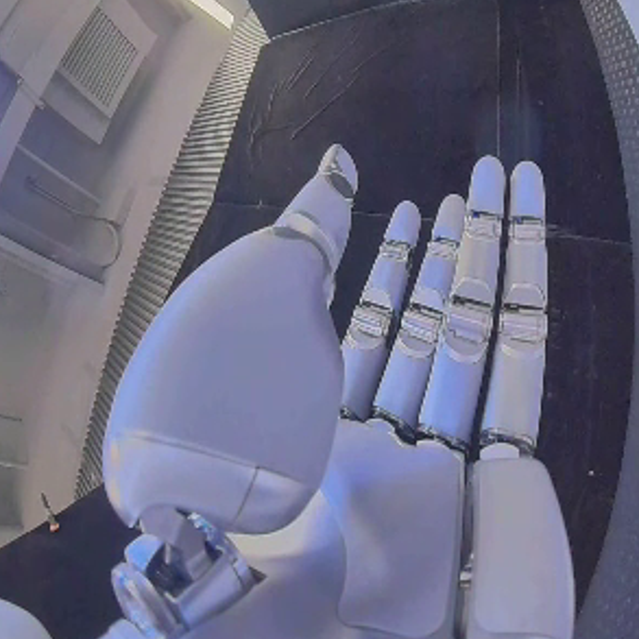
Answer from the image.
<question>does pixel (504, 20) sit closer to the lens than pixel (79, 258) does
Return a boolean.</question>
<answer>True</answer>
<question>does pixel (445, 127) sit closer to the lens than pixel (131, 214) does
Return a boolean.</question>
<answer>True</answer>
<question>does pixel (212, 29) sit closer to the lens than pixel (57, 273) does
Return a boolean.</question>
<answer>False</answer>
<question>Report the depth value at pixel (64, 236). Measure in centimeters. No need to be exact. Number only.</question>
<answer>145</answer>
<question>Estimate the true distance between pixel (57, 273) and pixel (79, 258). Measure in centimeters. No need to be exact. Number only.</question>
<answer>17</answer>
